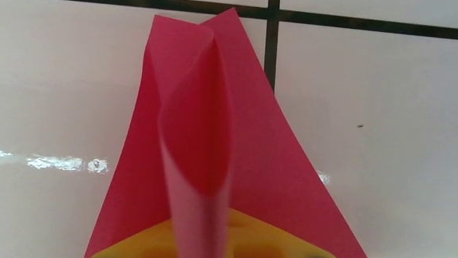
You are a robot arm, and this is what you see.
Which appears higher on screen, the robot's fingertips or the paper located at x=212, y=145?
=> In the image, the paper located at x=212, y=145 appears higher than the robot's fingertips.
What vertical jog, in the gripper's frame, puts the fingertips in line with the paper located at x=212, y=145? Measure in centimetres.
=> Move the gripper 2.0 cm up.
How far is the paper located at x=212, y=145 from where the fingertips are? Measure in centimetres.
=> Distance is 2.4 cm.
